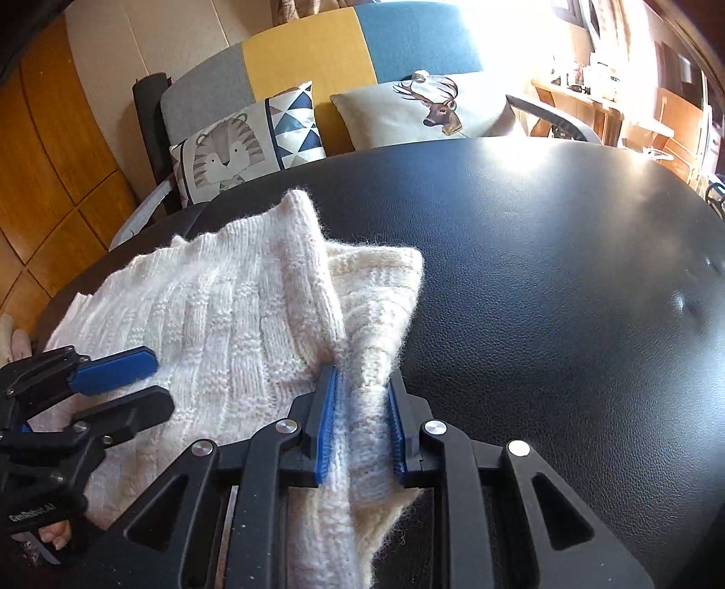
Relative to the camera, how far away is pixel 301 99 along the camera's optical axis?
62.3 centimetres

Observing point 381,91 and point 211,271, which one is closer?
point 211,271

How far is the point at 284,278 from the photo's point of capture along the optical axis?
15.8 cm

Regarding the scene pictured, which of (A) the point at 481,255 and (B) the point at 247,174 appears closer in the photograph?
(A) the point at 481,255

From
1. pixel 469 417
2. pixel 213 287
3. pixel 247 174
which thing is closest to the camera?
pixel 469 417

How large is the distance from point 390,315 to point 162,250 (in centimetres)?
23.3

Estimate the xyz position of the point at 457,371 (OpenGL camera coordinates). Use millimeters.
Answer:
(53, -36, -138)

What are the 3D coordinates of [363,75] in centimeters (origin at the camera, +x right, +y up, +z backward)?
(1.7, 67.6, -63.0)

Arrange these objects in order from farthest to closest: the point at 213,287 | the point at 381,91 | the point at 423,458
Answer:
the point at 381,91 → the point at 213,287 → the point at 423,458

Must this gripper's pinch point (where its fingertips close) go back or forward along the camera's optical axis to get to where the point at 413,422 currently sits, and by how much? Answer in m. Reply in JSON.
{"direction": "back", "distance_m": 0.044}

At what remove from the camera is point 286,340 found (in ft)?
0.43

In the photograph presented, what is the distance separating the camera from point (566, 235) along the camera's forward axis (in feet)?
0.58

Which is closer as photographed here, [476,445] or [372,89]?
[476,445]

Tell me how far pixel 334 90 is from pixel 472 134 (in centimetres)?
42.3

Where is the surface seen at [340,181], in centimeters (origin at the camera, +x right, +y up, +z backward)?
(-1.9, 14.1, -30.4)

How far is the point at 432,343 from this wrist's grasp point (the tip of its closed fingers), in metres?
0.05

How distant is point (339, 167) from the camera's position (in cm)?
33.1

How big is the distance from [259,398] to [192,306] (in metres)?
0.08

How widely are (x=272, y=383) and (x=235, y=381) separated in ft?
0.06

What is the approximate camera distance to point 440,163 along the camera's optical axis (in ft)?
0.94

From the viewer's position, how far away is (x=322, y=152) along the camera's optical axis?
715mm

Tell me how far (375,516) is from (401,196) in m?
0.25

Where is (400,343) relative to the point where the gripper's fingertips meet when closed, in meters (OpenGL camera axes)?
(0.020, 0.017, -0.004)

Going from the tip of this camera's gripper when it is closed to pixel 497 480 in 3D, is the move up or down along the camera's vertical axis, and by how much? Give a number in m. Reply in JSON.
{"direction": "down", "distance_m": 0.018}

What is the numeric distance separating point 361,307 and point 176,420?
0.11 m

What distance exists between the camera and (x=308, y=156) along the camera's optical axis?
0.69m

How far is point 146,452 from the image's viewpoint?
0.10m
